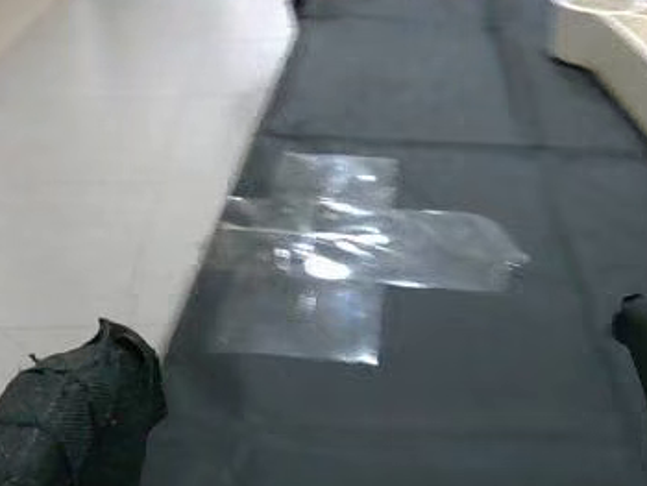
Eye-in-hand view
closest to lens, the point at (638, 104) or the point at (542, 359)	point at (542, 359)
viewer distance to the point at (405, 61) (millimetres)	505
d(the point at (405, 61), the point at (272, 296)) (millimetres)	272
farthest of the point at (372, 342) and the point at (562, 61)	point at (562, 61)
